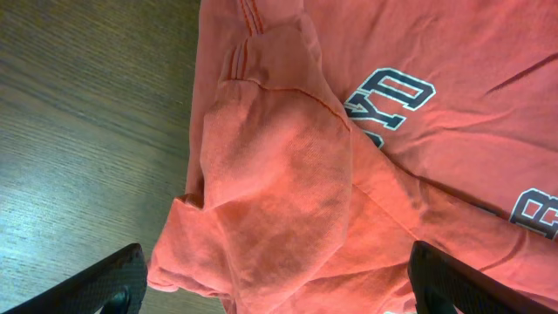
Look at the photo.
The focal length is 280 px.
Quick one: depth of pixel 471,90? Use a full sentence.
Measured from the camera, pixel 471,90 is 0.193 m away.
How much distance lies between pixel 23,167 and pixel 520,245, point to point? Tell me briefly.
Straight-line distance, pixel 23,167 to pixel 520,245: 0.367 m.
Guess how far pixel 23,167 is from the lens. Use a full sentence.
Looking through the camera, pixel 23,167 is about 0.182 m away.
